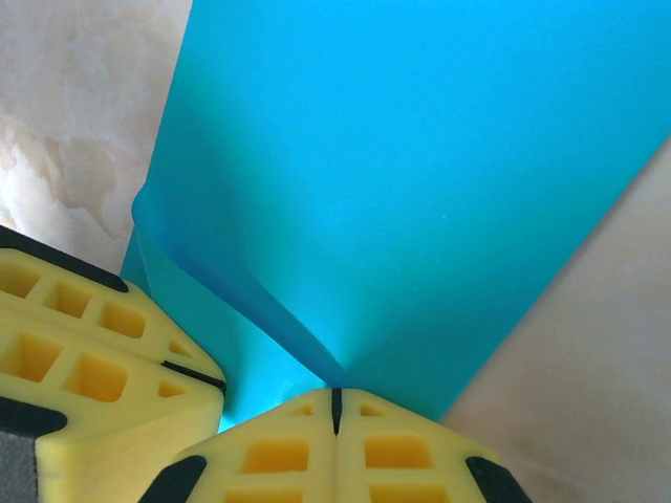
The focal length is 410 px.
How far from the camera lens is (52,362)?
0.080 meters

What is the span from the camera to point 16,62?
5.53 inches

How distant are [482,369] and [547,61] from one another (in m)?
0.055

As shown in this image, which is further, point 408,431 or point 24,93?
point 24,93

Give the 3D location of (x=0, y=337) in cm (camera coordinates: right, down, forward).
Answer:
(-6.0, 1.5, 7.3)

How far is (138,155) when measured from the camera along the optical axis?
11.7 cm

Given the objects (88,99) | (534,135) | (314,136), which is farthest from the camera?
(88,99)

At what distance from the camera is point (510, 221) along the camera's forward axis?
7.2 centimetres

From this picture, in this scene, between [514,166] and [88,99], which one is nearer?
[514,166]

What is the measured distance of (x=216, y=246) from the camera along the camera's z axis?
107 mm

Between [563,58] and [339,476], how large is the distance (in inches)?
2.84

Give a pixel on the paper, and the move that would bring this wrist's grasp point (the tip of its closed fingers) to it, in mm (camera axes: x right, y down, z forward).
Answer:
(419, 158), offset (15, -54, -16)

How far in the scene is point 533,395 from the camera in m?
0.075

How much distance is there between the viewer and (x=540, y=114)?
6.6cm

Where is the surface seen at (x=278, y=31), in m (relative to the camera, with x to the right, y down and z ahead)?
(-0.012, -0.048, 0.087)

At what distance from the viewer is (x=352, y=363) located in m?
0.092

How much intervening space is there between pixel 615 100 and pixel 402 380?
0.063 m

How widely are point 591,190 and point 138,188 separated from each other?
0.370 ft
